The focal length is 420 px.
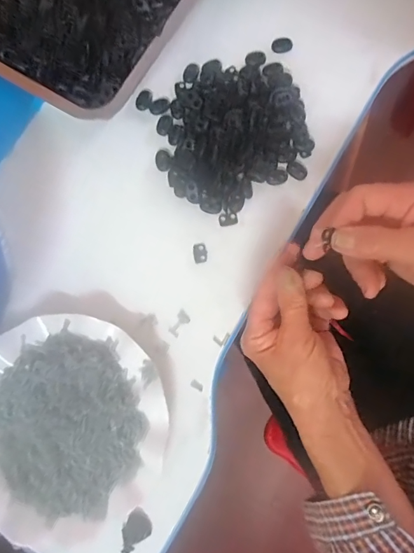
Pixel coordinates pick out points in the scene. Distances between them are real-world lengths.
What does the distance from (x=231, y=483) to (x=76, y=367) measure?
0.836 metres

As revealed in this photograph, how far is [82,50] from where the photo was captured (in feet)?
1.381

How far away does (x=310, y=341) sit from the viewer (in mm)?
312

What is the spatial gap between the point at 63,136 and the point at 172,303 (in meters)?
0.206

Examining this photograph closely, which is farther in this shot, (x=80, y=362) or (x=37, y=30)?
(x=37, y=30)

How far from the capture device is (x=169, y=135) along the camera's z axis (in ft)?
1.421

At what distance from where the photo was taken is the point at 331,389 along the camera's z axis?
32.2cm

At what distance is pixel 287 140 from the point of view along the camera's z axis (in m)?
0.417

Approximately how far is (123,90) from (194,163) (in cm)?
9.6

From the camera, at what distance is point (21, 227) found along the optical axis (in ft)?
1.414

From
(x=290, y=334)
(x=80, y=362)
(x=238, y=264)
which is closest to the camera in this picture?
(x=290, y=334)

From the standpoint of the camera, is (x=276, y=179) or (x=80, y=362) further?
(x=276, y=179)

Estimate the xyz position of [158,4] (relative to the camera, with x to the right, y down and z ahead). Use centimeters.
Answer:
(-4.7, -27.3, 42.1)

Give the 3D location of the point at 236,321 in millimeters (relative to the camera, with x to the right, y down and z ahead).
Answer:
(29, 43, 400)

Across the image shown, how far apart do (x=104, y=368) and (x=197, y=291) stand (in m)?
0.109

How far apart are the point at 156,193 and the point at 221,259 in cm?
9.6

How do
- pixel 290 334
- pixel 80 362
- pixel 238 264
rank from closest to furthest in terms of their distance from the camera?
pixel 290 334 < pixel 80 362 < pixel 238 264

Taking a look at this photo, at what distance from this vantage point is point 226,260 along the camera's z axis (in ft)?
1.349

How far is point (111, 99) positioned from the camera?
16.02 inches

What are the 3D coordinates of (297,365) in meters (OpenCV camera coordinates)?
(0.069, 0.067, 0.316)

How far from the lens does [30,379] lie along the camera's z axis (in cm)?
37.2

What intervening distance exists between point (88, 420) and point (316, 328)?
8.17 inches

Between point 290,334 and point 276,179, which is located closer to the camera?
point 290,334
